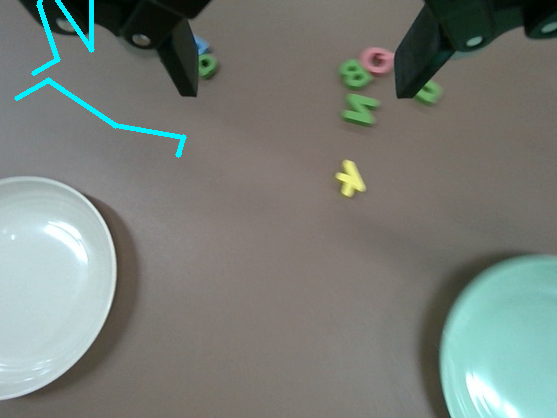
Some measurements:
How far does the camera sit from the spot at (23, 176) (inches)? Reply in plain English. The depth of the spot at (23, 176) is 13.3 inches.
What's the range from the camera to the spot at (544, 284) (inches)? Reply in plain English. The spot at (544, 284) has a depth from the camera of 12.0 inches.
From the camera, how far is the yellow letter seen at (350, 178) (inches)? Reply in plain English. From where the picture was taken, the yellow letter seen at (350, 178) is about 13.3 inches away.
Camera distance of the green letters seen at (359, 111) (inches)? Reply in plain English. The distance between the lens and the green letters seen at (359, 111) is 14.0 inches.
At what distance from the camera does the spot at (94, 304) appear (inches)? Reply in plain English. The spot at (94, 304) is at a depth of 12.3 inches.
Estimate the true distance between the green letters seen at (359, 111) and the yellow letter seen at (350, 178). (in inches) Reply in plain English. The real-world distance between the green letters seen at (359, 111) and the yellow letter seen at (350, 178) is approximately 3.0 inches.
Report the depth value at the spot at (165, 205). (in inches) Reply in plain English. The camera depth at the spot at (165, 205) is 13.6 inches.
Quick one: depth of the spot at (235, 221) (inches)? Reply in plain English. The camera is separated from the spot at (235, 221) by 13.4 inches.
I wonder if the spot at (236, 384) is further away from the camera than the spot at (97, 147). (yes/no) no
